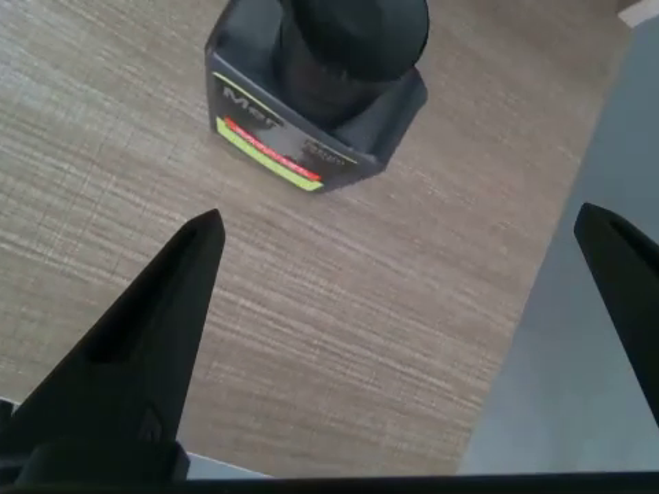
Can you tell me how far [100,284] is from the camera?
0.211 metres

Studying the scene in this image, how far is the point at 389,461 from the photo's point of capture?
0.255 m

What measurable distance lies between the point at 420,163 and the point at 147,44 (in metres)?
0.150

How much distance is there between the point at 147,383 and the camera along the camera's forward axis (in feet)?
0.259

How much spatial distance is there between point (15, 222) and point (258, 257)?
4.10 inches

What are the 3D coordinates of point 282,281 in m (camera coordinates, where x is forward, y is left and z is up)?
(0.236, 0.024, -0.018)

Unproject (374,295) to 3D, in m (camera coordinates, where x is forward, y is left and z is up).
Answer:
(0.251, -0.026, -0.027)

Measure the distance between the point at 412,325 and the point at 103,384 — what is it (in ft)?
0.661

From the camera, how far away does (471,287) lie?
26.4 centimetres

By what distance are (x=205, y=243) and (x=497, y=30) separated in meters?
0.243

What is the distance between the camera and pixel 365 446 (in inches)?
9.92

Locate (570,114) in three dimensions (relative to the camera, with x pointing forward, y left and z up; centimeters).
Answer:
(27.8, -15.6, 8.6)

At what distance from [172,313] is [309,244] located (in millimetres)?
151

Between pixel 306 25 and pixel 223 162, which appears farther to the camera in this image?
pixel 223 162

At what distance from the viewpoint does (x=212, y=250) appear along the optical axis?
0.380 ft

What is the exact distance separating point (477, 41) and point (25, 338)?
0.281m

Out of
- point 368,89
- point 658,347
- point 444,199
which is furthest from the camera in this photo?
point 444,199

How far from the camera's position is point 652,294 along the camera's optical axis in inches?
3.36

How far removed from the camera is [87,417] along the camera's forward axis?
2.73 inches

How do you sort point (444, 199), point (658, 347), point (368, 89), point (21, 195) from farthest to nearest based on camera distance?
point (444, 199), point (21, 195), point (368, 89), point (658, 347)

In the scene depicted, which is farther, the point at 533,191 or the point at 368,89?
the point at 533,191

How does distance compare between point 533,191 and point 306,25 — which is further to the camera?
point 533,191

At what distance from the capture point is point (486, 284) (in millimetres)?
266
